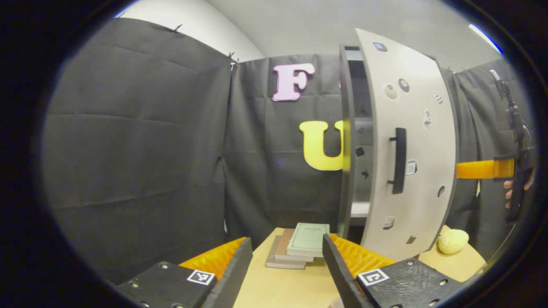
Operator: Guess how far the spot at pixel (279, 99) is from the lens. Answer in centimeters.
Robot: 118.7 cm
Operator: how far apart the spot at pixel (287, 94) and the spot at pixel (205, 104)
Answer in centimeters.
Robot: 61.0 cm
Operator: What's the distance between the spot at pixel (290, 35) and the spot at pixel (279, 99), in centimeters?
Robot: 205.9 cm
Operator: Depth estimate for the spot at pixel (216, 216), please. Answer in centimeters.
Robot: 103.6 cm
Operator: Find the depth of the spot at pixel (290, 35). Answer in centimeters.
Robot: 212.9 cm
Operator: Estimate the distance between the camera and the spot at pixel (338, 188). Answer in centimeters.
Robot: 98.2 cm
Operator: From the camera, how far is the spot at pixel (287, 94), in centimeters?
Robot: 117.3 cm
